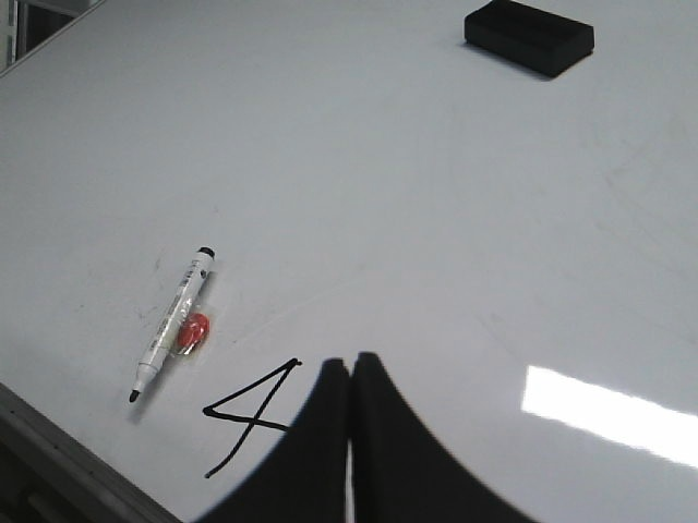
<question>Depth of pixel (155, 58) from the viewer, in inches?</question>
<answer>28.1 in</answer>
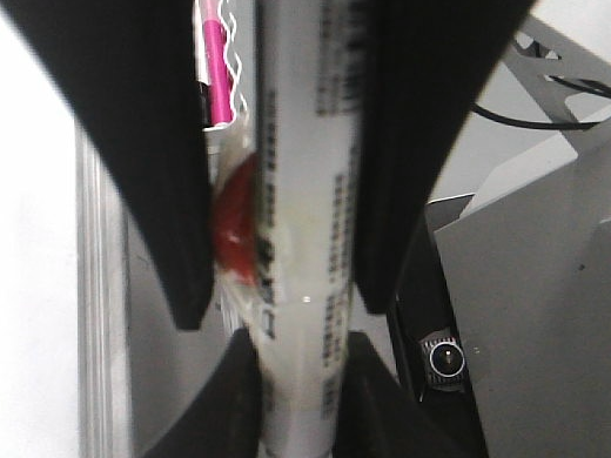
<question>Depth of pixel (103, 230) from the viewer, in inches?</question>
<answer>8.9 in</answer>
